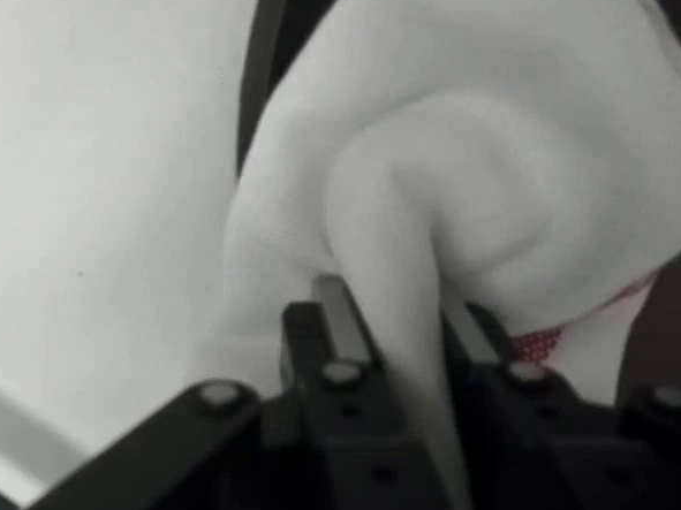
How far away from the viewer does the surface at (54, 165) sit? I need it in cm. About 25.5 centimeters
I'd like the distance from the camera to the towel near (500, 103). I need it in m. About 0.153 meters
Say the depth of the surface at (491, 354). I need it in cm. About 14.5 centimeters
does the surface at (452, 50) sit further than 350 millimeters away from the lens Nope
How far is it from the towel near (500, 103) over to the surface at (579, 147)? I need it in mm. About 15 millimeters
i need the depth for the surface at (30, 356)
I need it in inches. About 11.0 inches
